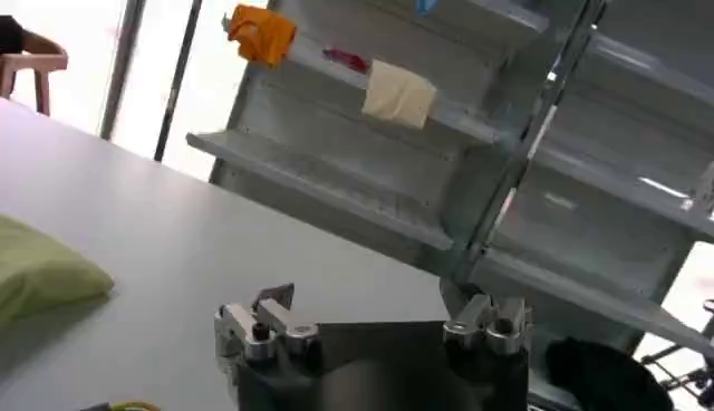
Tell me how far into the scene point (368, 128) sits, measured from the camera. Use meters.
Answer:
1.47
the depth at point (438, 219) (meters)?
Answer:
1.39
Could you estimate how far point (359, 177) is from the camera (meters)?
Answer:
1.50
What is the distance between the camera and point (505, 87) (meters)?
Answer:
1.35
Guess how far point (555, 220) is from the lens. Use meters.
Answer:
1.50
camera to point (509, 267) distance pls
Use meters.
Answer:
1.19
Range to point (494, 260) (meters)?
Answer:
1.18
